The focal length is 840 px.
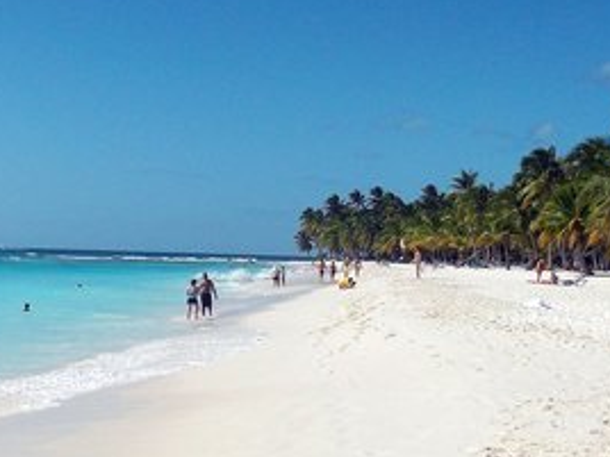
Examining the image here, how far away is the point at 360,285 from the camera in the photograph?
5048cm

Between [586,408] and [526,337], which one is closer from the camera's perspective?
[586,408]

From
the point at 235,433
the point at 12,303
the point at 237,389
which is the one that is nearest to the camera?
the point at 235,433

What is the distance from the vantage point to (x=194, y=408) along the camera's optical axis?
11.7m

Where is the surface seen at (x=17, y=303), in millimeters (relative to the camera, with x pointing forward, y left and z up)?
(38399, 13704, -3567)

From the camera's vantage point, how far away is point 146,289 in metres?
56.8

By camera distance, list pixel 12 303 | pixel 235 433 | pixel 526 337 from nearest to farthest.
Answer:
pixel 235 433, pixel 526 337, pixel 12 303

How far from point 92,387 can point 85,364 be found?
3.35 metres

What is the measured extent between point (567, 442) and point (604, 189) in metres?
47.9

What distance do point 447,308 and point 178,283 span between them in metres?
48.7

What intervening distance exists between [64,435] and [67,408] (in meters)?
2.05

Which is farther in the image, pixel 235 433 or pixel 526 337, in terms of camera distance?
pixel 526 337

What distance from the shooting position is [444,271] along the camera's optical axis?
6925cm

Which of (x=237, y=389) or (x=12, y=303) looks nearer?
(x=237, y=389)

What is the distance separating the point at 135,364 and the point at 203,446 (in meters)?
8.65

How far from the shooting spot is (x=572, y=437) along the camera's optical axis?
8139 mm

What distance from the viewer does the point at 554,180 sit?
2794 inches

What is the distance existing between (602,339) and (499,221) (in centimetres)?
6029

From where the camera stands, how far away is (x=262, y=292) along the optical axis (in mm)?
53394

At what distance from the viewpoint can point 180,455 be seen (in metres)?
8.65

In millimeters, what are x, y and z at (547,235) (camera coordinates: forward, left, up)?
(61992, -16567, -630)

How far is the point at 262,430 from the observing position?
9447 millimetres

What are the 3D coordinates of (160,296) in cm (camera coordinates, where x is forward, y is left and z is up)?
(4840, 849, -402)
